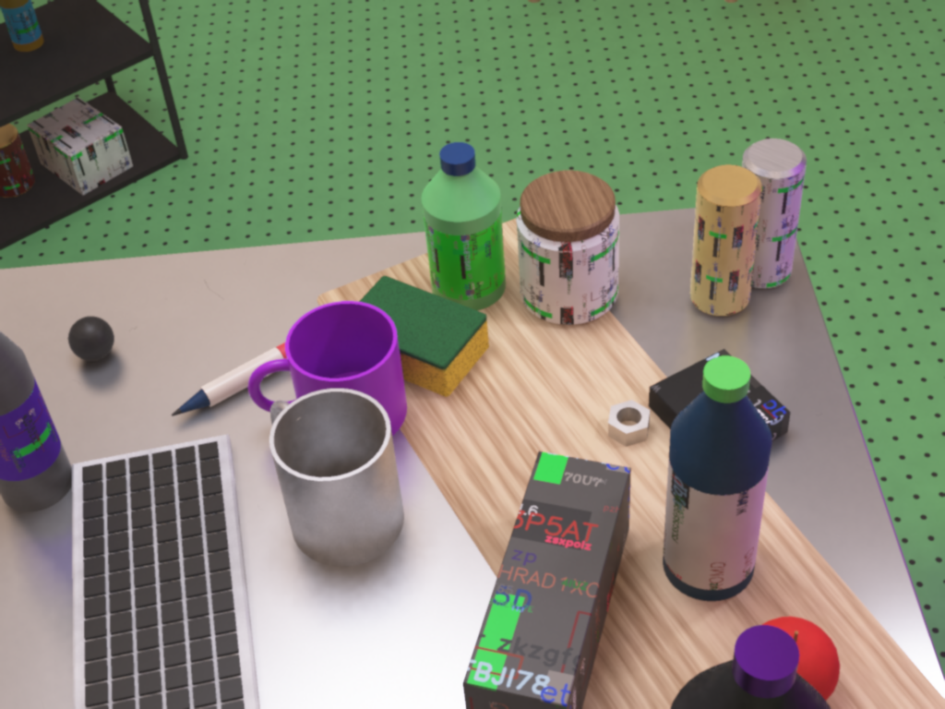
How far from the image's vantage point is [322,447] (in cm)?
111.9

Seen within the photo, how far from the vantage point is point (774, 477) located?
1.127 m

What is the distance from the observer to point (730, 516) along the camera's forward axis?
0.976 meters

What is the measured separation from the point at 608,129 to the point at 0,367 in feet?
5.219

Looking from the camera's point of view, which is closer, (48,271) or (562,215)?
(562,215)

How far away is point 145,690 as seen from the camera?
1.008 meters

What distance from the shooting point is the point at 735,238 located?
3.890 ft

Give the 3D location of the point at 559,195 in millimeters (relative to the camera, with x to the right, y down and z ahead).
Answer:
(75, -136, 1209)

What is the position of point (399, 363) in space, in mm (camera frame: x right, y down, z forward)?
(-60, 7, 1152)

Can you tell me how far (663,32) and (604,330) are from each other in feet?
5.085

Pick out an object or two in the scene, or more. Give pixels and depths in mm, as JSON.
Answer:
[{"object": "bottle", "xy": [716, 486], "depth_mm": 953}, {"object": "marker", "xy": [229, 382], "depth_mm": 1213}]

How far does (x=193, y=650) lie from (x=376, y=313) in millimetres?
310

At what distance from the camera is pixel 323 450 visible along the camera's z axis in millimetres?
1123

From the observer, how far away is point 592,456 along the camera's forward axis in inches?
45.40

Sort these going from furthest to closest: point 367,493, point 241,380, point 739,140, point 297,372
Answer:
point 739,140
point 241,380
point 297,372
point 367,493

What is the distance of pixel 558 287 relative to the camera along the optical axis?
122.1cm

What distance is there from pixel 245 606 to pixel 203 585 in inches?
1.47
